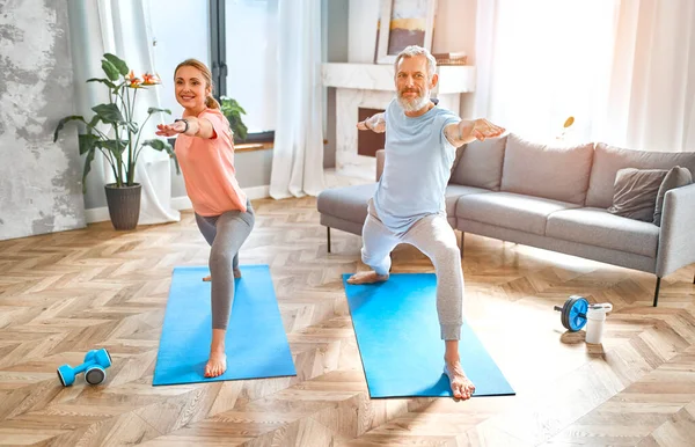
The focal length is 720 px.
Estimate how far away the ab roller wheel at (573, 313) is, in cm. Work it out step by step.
Edges: (572, 295), (572, 332)
Real size ~ 17.2 cm
Size in the image = 332 - 295 = 37 px
Distance = focal length * real size / size in the image = 720 * 17.2 / 37 = 334.7 cm
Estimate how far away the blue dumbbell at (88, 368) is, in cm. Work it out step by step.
Edges: (61, 384), (111, 358)
Real size ~ 22.3 cm
Size in the image = sqrt((111 - 61)**2 + (384 - 358)**2) = 56 px
Distance = focal length * real size / size in the image = 720 * 22.3 / 56 = 286.7 cm
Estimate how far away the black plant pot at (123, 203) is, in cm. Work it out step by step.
Edges: (123, 184), (123, 230)
Real size ~ 34.4 cm
Size in the image = 230 - 184 = 46 px
Distance = focal length * real size / size in the image = 720 * 34.4 / 46 = 538.4 cm
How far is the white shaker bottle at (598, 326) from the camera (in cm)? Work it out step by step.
Edges: (602, 302), (590, 344)
Real size ~ 19.9 cm
Size in the image = sqrt((602 - 590)**2 + (344 - 302)**2) = 44 px
Distance = focal length * real size / size in the image = 720 * 19.9 / 44 = 325.6 cm
